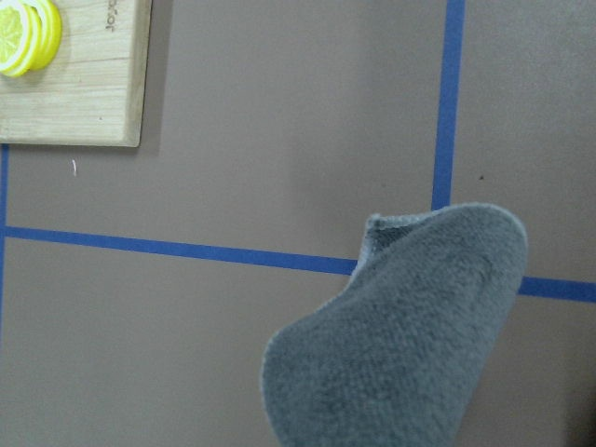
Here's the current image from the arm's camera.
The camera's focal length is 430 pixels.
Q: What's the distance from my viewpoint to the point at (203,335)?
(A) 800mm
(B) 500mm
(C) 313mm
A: C
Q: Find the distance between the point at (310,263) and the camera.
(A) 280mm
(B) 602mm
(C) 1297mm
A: A
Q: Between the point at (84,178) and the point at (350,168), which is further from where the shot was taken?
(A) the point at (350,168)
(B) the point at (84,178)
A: B
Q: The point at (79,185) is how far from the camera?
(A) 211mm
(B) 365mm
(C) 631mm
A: B
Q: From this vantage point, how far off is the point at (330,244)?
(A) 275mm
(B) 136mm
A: A
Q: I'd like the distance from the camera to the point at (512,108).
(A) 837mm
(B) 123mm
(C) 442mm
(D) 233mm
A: D
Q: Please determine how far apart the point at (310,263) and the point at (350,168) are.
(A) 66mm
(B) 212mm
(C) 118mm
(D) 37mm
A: A
